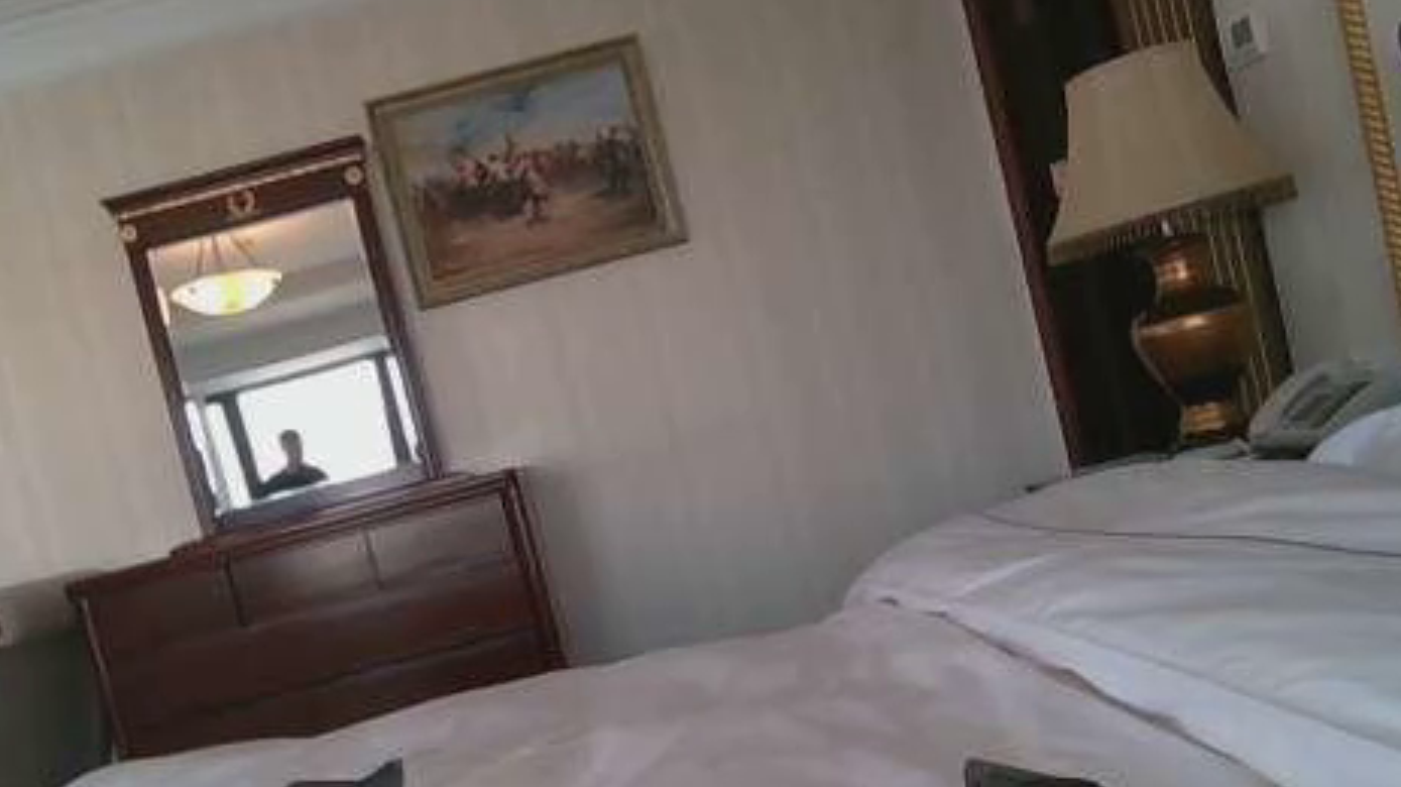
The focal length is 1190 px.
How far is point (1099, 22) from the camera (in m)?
3.11
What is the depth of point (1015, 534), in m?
1.30
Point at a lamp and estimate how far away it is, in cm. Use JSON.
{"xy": [1160, 152], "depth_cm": 203.5}
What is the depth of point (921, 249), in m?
3.40
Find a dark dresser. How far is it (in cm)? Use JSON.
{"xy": [379, 606], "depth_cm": 292.4}
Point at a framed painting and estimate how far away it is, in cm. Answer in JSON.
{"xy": [528, 171], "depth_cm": 334.0}
